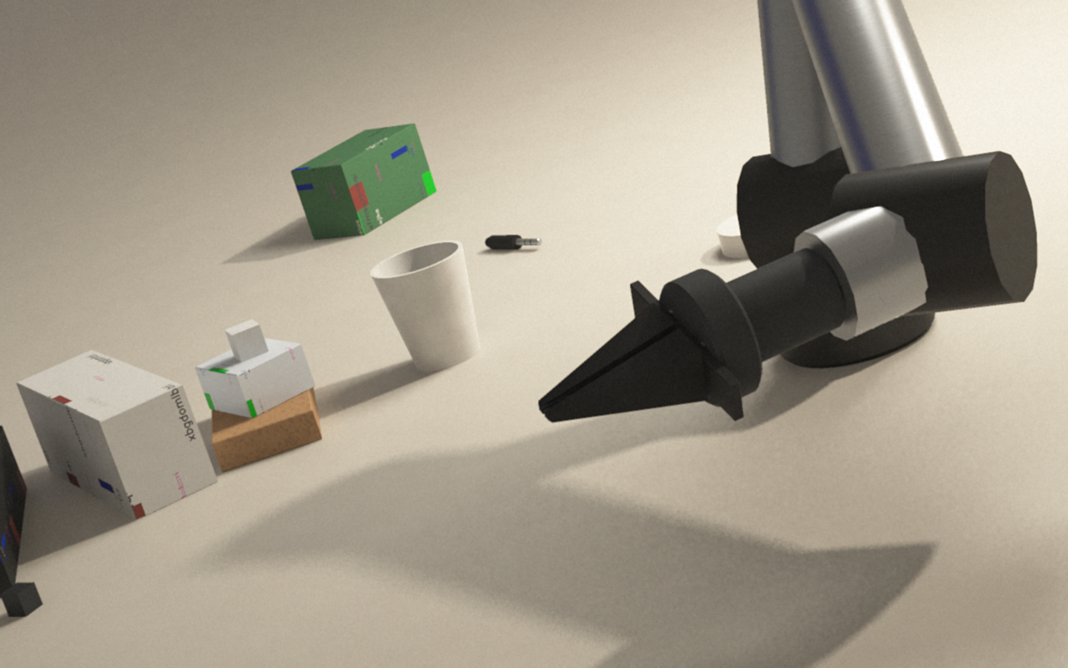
[INFO] true distance the spot at (324, 168) to the spot at (822, 363): 85 cm.
[INFO] range to the block at (21, 599): 152 cm.
[INFO] depth of the spot at (822, 363): 151 cm.
[INFO] the plug at (510, 241) z distance from camera: 203 cm.
[INFO] depth reading for the box at (118, 432): 163 cm.
[INFO] depth reading for the spot at (90, 376): 174 cm.
[INFO] distance camera to the spot at (324, 168): 224 cm.
